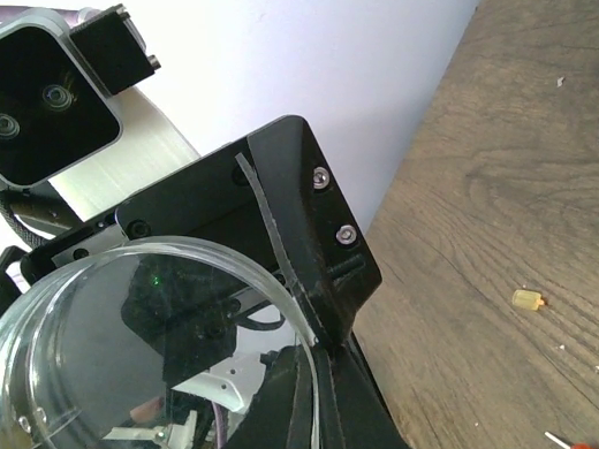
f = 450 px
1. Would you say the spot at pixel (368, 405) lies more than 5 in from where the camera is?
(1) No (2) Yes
(1) No
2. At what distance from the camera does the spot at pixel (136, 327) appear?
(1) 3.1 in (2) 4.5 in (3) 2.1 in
(2) 4.5 in
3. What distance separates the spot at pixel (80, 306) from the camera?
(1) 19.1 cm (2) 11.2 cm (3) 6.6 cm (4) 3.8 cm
(2) 11.2 cm
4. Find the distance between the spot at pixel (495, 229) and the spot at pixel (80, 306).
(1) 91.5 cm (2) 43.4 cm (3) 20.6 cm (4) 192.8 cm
(2) 43.4 cm
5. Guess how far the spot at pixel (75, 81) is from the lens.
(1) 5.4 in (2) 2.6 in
(1) 5.4 in
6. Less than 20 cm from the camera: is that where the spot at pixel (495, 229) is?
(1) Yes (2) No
(2) No
